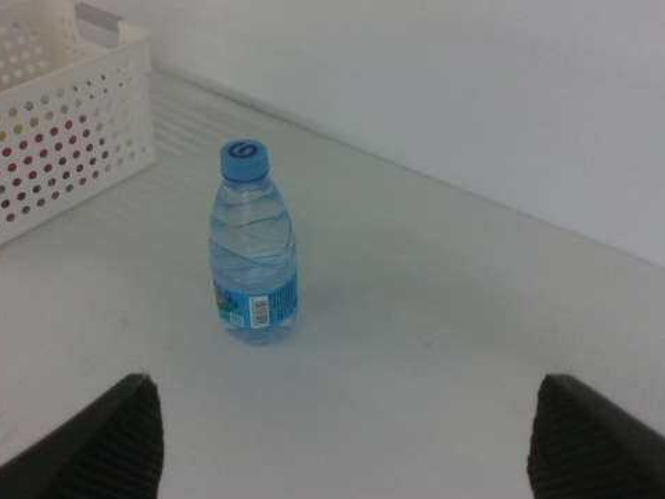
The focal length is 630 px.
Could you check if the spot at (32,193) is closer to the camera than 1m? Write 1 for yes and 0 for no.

1

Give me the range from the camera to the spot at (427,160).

0.683m

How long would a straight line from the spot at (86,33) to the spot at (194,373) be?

0.404m

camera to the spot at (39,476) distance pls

0.078m

